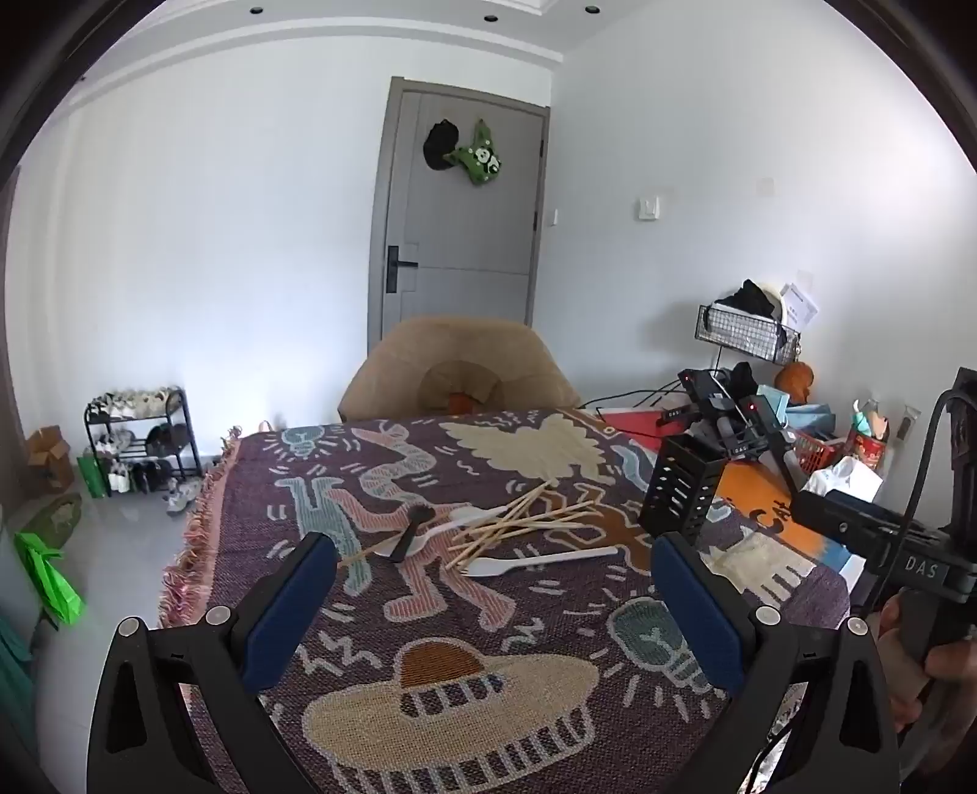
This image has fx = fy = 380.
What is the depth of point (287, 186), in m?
1.286
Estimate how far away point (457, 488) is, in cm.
49.4
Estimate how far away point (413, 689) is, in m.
0.226
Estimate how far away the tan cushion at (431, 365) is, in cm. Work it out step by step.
Actual size ≈ 47.3 cm
Opposite edges: (358, 370), (552, 359)
Apparent size = √((552 - 358)² + (370 - 359)²) = 194 px
Depth = focal length · actual size / apparent size = 380 · 47.3 / 194 = 92.6 cm
